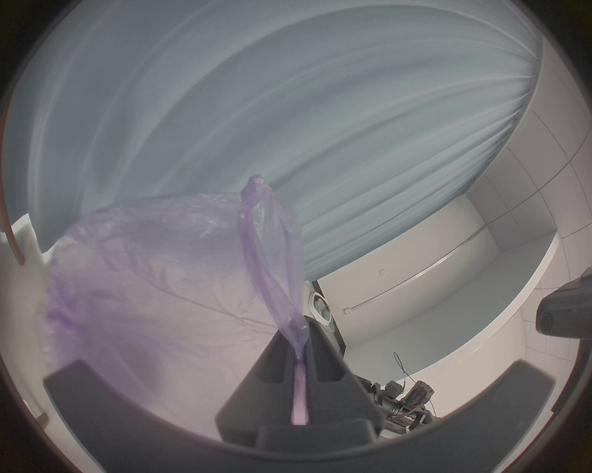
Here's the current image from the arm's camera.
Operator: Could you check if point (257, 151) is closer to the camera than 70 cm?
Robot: yes
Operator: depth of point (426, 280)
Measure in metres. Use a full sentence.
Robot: Looking through the camera, point (426, 280) is about 1.546 m away.
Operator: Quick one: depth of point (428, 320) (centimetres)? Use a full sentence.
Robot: The estimated depth of point (428, 320) from the camera is 131.9 cm.
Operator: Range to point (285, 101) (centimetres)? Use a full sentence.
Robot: Seen from the camera, point (285, 101) lies at a depth of 25.1 cm.
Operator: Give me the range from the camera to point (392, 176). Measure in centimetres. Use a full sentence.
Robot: The depth of point (392, 176) is 59.4 cm.
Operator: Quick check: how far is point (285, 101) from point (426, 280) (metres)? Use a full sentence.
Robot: The Euclidean distance from point (285, 101) to point (426, 280) measures 2.168 m.
